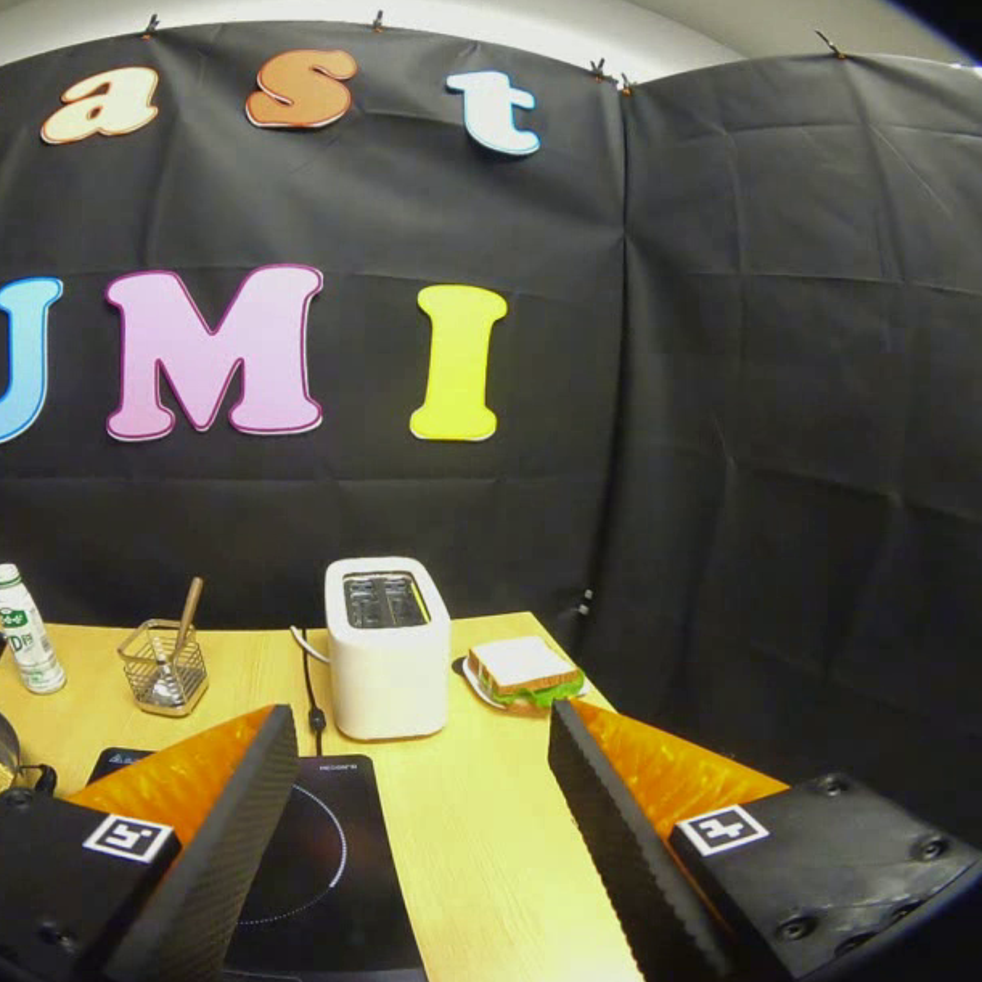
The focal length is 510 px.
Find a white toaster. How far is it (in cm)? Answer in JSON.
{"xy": [384, 608], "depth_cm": 54.9}
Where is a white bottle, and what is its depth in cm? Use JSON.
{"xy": [20, 616], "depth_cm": 49.6}
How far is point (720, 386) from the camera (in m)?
0.86
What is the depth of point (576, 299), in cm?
101.6
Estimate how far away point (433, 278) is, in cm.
91.4
